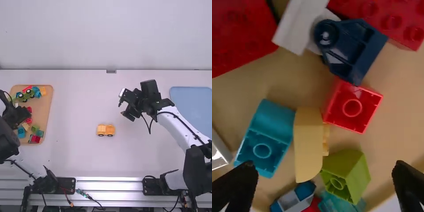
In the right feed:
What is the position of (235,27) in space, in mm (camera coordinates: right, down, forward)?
(-44, -42, 93)

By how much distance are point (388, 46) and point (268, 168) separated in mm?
133

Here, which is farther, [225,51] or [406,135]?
[406,135]

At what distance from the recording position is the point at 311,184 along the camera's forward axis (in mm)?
166

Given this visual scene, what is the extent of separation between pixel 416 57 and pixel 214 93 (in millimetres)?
157

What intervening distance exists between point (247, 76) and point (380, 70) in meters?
0.10

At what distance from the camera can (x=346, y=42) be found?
96 millimetres

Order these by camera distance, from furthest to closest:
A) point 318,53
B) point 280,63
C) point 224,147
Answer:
point 224,147 → point 280,63 → point 318,53

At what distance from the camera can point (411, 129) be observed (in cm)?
15.0

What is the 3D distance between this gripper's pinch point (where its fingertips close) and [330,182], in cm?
7.1

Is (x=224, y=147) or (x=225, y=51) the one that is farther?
(x=224, y=147)

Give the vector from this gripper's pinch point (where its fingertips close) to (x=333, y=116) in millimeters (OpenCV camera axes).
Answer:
(8, -28, 31)

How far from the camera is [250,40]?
0.322 ft

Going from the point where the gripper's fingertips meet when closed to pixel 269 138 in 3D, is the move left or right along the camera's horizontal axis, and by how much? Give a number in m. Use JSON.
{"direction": "left", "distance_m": 0.040}

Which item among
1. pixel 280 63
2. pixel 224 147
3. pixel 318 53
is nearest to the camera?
pixel 318 53

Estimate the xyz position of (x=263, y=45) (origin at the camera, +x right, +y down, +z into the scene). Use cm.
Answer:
(-3.1, -3.5, 10.1)

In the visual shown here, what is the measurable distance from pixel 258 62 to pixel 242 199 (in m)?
0.09

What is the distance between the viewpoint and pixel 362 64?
9.9 centimetres

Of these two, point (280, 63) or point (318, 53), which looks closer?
point (318, 53)

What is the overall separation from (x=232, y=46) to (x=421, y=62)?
0.13 meters

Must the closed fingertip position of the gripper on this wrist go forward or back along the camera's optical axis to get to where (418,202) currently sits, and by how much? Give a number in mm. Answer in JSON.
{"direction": "back", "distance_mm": 17}

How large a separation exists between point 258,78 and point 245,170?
0.233 feet

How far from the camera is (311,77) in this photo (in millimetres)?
132

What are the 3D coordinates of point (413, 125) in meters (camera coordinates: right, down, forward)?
(0.084, 0.017, 0.148)

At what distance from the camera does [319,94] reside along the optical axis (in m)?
0.14

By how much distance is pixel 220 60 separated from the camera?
0.10 meters

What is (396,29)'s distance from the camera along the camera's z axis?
102mm
